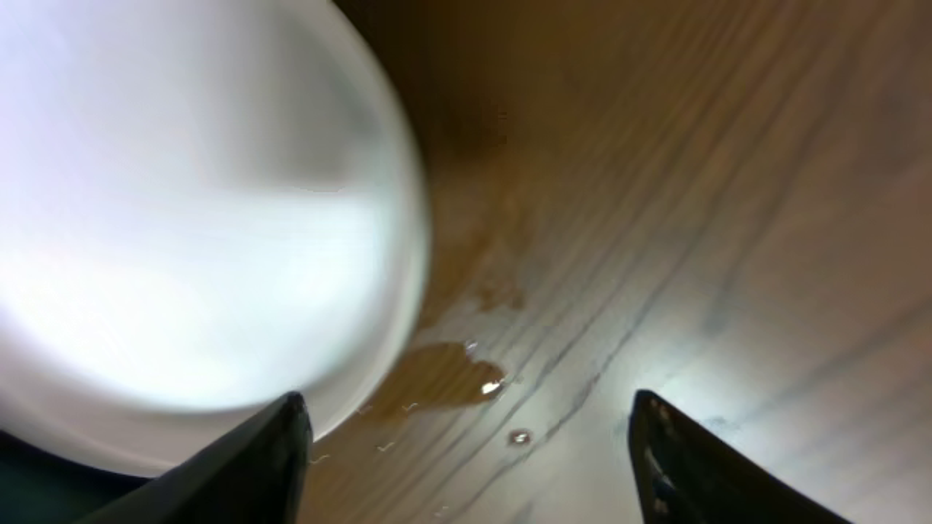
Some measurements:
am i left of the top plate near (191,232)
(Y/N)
N

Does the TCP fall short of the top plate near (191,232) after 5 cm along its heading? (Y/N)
Y

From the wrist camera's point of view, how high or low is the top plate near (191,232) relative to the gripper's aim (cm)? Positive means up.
0.6

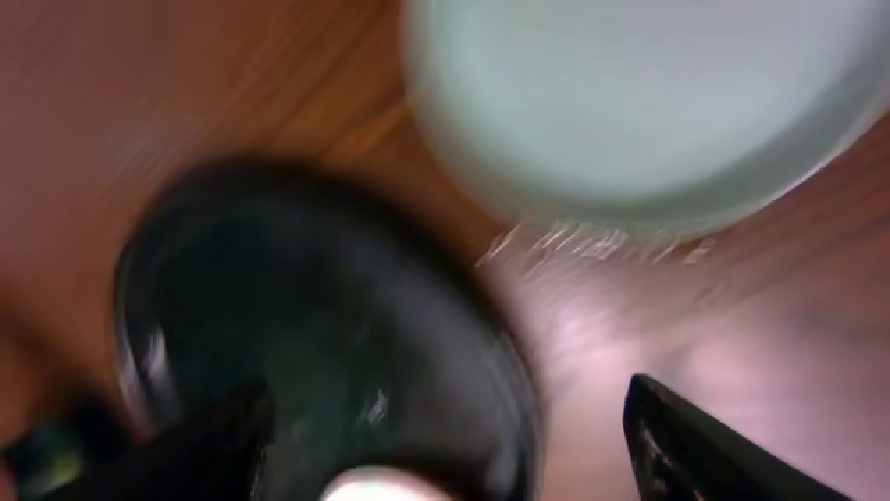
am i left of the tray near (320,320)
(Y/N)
N

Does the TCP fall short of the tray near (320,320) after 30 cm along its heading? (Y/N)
N

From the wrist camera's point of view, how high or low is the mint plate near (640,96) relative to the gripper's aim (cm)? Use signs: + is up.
4.9

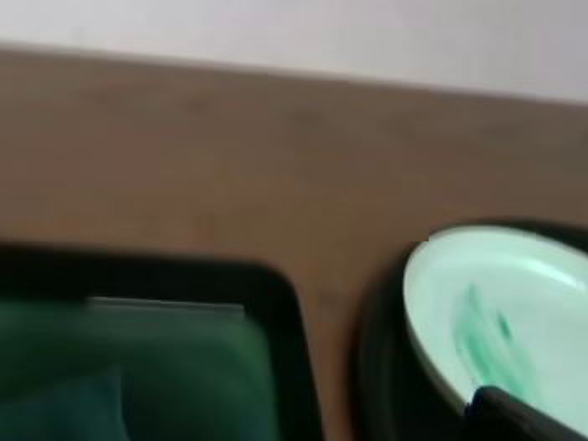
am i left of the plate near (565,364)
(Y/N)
Y

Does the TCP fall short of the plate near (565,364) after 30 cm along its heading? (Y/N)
N

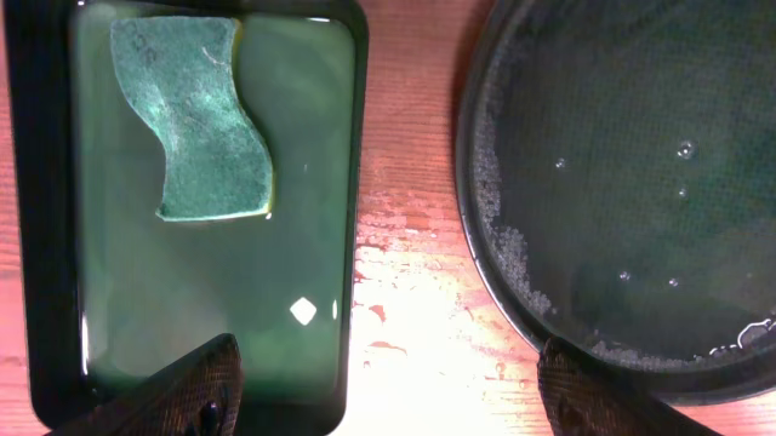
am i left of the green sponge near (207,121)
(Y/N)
N

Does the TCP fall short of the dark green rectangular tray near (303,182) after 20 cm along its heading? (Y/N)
N

